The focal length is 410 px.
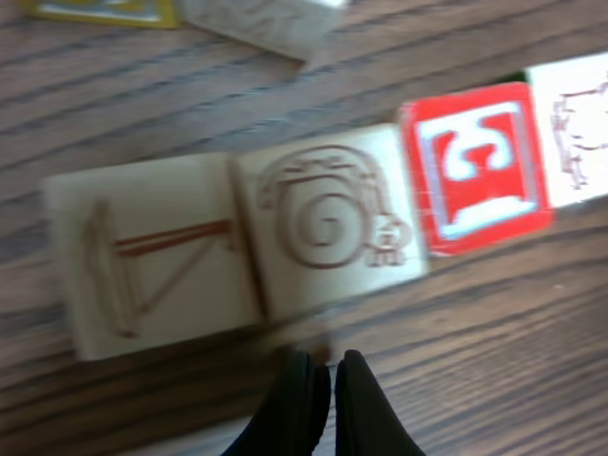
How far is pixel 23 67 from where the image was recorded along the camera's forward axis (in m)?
0.088

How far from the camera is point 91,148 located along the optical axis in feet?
0.302

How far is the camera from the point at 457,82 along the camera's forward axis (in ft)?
0.358

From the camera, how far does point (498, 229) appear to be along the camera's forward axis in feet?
0.261

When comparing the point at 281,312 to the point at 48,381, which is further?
the point at 48,381

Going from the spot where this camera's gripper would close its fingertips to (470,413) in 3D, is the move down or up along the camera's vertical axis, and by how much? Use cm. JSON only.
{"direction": "down", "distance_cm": 1.9}

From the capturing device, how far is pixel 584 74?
0.270 ft

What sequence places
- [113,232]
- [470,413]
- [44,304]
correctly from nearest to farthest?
[113,232]
[44,304]
[470,413]

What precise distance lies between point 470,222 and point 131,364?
8.1 centimetres

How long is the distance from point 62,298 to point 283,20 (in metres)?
0.076

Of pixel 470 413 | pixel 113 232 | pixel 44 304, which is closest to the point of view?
pixel 113 232

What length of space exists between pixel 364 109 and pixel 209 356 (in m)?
0.072

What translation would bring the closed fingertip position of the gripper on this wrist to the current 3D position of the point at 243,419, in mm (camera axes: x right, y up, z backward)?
(-17, -14, -7)

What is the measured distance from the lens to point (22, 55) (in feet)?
0.290

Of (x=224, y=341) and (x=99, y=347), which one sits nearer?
(x=99, y=347)

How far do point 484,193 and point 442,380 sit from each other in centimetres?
6.0

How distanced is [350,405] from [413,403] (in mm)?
50

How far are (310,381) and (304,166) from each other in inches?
1.77

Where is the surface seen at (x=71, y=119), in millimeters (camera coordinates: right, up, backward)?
(-51, 24, -91)

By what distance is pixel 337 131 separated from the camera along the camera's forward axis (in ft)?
0.338

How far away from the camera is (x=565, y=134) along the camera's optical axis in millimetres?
82

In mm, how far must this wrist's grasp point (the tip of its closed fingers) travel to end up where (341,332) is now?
15

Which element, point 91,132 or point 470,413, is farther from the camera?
point 470,413

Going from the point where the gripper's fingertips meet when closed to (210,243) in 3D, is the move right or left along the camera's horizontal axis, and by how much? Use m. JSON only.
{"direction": "left", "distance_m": 0.017}

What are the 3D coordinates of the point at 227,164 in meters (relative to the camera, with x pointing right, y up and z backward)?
(-0.013, 0.011, -0.069)

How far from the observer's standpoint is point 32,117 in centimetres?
8.9

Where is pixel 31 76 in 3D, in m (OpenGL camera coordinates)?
(-0.058, 0.032, -0.089)
